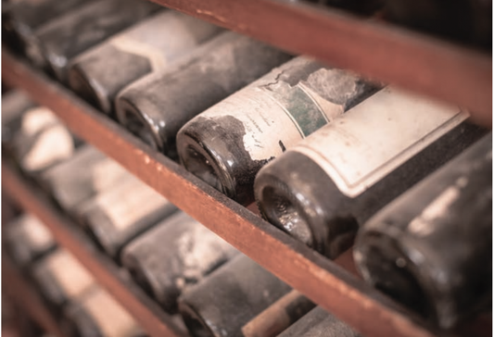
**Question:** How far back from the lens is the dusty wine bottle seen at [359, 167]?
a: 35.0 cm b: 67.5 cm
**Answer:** b

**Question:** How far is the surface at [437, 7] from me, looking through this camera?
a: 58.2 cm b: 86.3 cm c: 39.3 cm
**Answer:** a

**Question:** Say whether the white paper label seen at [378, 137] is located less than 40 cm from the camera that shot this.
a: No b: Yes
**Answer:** a

